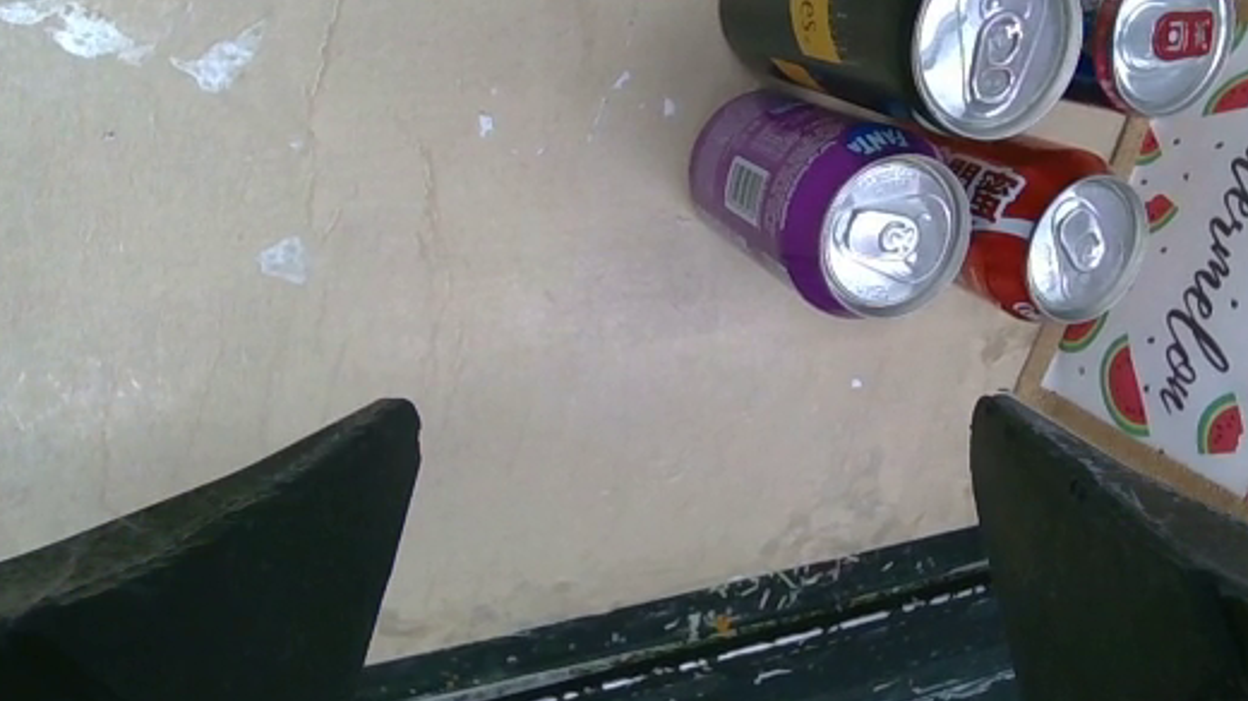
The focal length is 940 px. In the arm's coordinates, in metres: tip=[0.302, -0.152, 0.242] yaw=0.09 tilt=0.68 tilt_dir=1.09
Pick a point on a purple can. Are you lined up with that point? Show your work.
Purple can: pixel (846, 202)
Going straight down, the gripper lands at: (473, 178)
Gap right in the image ≈ 0.094 m
Gap up in the image ≈ 0.005 m (measured parallel to the ground, though from here the point appears below the landing spot)
Image right, in the arm's axes = (cos(yaw), sin(yaw)) = (cos(0.09), sin(0.09)) = (0.996, 0.090)
Image up, in the arm's axes = (-sin(yaw), cos(yaw)) = (-0.090, 0.996)
Move = gap right × image right + gap up × image up = 0.094 × (0.996, 0.090) + 0.005 × (-0.090, 0.996) = (0.093, 0.013) m
New position = tip + move = (0.302, -0.152) + (0.093, 0.013) = (0.395, -0.139) m
Distance to move = √(0.093² + 0.013²) = 0.094 m
Lined up (within 0.02 m)? 0.094 ≥ 0.02, so no
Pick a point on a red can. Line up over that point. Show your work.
Red can: pixel (1059, 229)
Going straight down, the gripper lands at: (473, 178)
Gap right in the image ≈ 0.176 m
Gap up in the image ≈ -0.011 m
Image right, in the arm's axes = (cos(yaw), sin(yaw)) = (cos(0.09), sin(0.09)) = (0.996, 0.090)
Image up, in the arm's axes = (-sin(yaw), cos(yaw)) = (-0.090, 0.996)
Move = gap right × image right + gap up × image up = 0.176 × (0.996, 0.090) + (-0.011) × (-0.090, 0.996) = (0.176, 0.005) m
New position = tip + move = (0.302, -0.152) + (0.176, 0.005) = (0.478, -0.147) m
Distance to move = √(0.176² + 0.005²) = 0.176 m
Lined up before moving (within 0.02 m)? 0.176 ≥ 0.02, so no
